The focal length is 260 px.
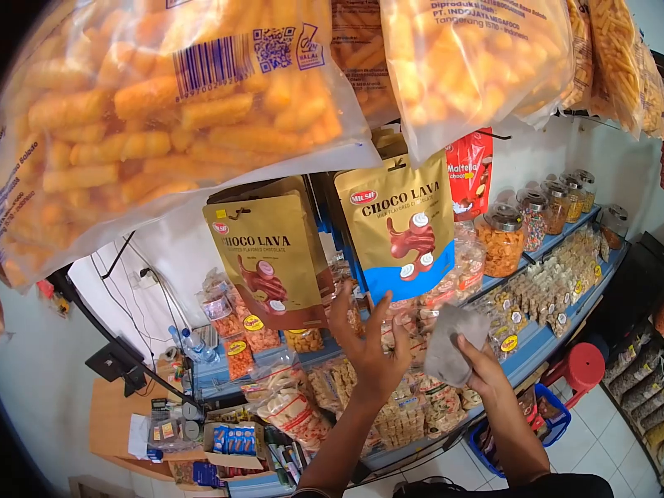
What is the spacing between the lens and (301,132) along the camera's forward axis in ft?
0.362

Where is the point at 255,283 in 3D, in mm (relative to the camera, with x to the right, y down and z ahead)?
(-119, 52, 378)

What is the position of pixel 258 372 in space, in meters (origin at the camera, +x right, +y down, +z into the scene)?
(-0.259, 0.416, 0.774)

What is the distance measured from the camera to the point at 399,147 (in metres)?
0.382

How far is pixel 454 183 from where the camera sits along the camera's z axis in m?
0.498

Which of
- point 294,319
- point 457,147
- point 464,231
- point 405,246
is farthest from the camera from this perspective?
point 464,231

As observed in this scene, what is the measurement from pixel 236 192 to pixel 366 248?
0.214m

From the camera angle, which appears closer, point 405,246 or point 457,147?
point 405,246

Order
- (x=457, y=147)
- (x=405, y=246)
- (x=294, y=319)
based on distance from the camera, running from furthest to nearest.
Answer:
1. (x=457, y=147)
2. (x=294, y=319)
3. (x=405, y=246)

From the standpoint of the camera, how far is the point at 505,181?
126.6 centimetres

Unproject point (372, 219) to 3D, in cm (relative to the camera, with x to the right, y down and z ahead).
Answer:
(5.5, -4.0, 34.1)

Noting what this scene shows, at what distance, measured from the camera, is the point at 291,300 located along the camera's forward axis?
376 mm

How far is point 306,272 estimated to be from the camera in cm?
34.8

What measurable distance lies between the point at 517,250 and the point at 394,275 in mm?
919

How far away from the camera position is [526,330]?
34.57 inches

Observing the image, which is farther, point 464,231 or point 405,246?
point 464,231

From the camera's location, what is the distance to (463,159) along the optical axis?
1.557ft

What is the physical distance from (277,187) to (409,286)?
0.259 metres

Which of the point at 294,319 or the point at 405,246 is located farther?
the point at 294,319

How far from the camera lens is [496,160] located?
45.56 inches

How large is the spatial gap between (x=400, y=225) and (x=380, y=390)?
0.243 meters

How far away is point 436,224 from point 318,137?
0.297 m

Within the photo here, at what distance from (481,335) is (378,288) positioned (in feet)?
0.813
